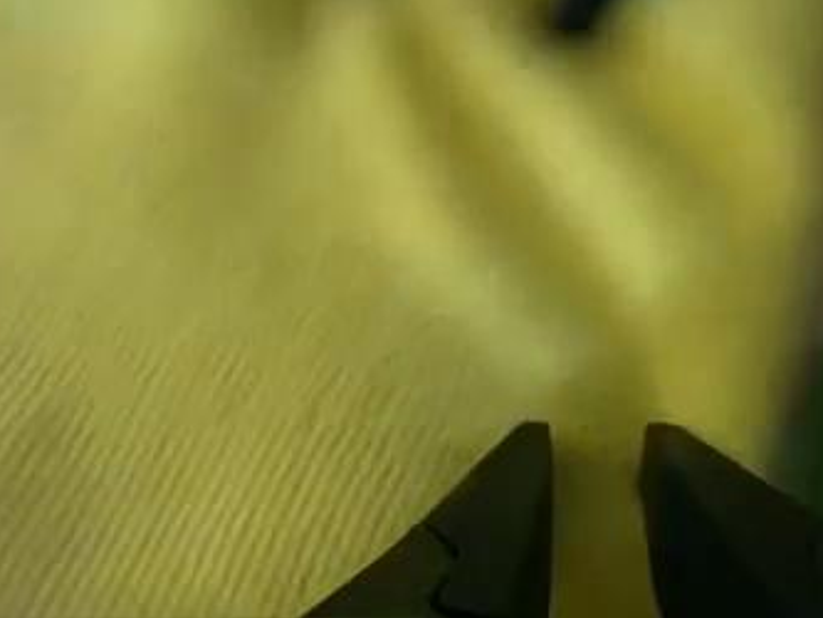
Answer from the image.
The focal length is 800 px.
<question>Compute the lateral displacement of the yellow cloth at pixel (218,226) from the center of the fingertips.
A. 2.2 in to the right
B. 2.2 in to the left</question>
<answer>B. 2.2 in to the left</answer>
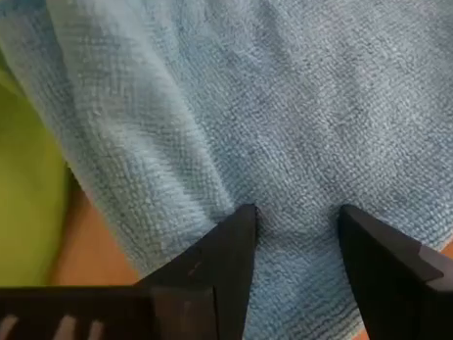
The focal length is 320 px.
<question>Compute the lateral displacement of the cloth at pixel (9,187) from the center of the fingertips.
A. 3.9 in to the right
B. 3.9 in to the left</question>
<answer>B. 3.9 in to the left</answer>
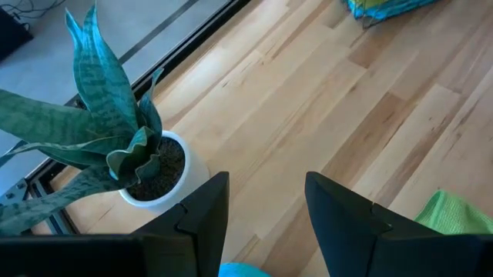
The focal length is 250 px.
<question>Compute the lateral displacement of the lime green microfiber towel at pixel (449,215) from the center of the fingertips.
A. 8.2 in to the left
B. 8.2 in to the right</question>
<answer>B. 8.2 in to the right</answer>
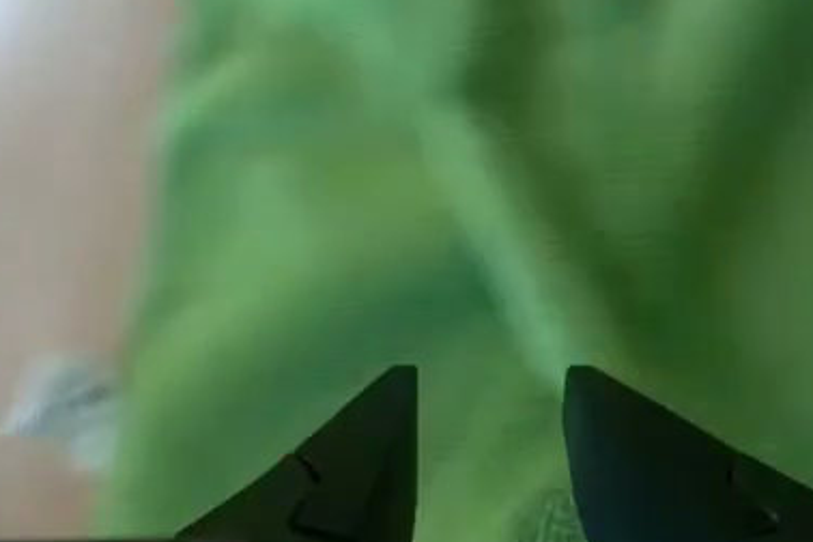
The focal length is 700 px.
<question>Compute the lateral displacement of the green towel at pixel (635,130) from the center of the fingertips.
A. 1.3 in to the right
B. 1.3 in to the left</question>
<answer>A. 1.3 in to the right</answer>
